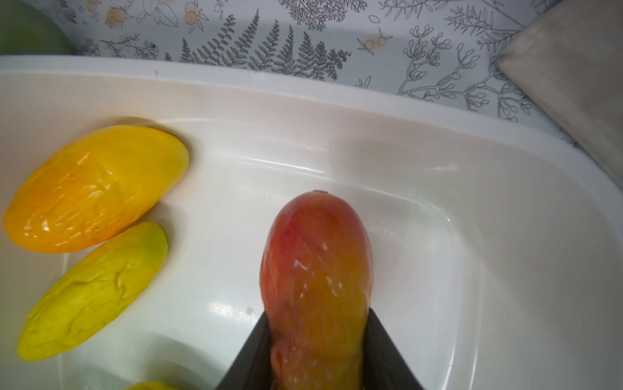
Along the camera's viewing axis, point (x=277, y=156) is seventeen centimetres out.
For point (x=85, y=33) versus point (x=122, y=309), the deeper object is point (x=85, y=33).
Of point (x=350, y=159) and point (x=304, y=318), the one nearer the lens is point (x=304, y=318).
